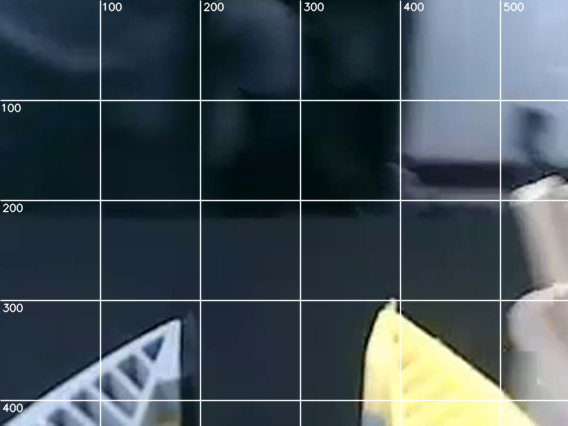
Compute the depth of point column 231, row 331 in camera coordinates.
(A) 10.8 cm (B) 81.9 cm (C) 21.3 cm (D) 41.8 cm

(D) 41.8 cm

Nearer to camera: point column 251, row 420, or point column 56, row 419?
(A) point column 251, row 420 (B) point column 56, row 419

(B) point column 56, row 419

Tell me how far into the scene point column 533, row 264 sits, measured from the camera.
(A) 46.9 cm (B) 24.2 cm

(A) 46.9 cm

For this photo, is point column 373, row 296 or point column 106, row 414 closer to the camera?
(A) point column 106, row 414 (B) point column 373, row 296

(A) point column 106, row 414

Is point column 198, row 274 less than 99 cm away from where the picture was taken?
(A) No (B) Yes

(B) Yes

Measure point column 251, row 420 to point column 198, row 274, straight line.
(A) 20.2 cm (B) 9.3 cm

(B) 9.3 cm

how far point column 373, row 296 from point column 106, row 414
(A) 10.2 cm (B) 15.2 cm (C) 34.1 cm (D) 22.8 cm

(C) 34.1 cm

